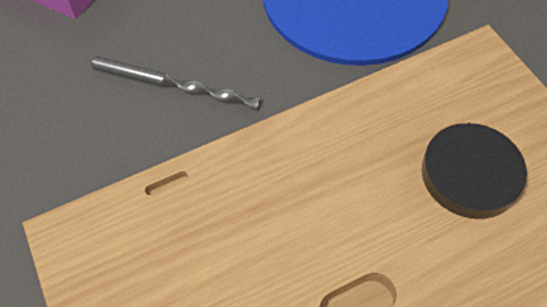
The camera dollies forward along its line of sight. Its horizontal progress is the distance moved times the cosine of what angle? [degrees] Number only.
60
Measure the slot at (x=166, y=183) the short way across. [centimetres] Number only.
0.5
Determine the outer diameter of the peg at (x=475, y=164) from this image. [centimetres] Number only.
3.7
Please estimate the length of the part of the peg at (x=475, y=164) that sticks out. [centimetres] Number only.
0.8
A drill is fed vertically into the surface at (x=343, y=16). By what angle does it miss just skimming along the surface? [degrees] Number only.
90
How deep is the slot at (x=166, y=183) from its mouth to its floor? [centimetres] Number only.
0.5
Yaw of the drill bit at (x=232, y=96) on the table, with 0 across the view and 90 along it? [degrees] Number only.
17
